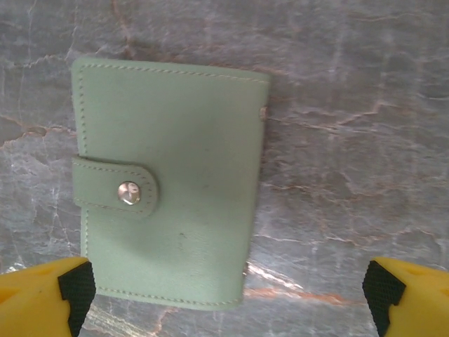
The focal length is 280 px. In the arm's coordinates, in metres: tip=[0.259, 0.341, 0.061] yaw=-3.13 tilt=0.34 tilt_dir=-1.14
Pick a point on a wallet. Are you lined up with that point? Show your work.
Wallet: at (170, 133)
Where the gripper would land: (237, 236)
Offset right in the picture ≈ -0.026 m
Offset up in the picture ≈ 0.045 m
Picture right, in the arm's axes = (cos(yaw), sin(yaw)) = (cos(-3.13), sin(-3.13)) = (-1.000, -0.012)
Picture up, in the arm's axes = (-sin(yaw), cos(yaw)) = (0.012, -1.000)
Move = offset right × picture right + offset up × picture up = -0.026 × (-1.000, -0.012) + 0.045 × (0.012, -1.000) = (0.027, -0.045) m
New position = tip + move = (0.259, 0.341) + (0.027, -0.045) = (0.286, 0.296) m
Distance to move = √(0.027² + (-0.045)²) = 0.052 m
Lined up (within 0.02 m)? 0.052 ≥ 0.02, so no
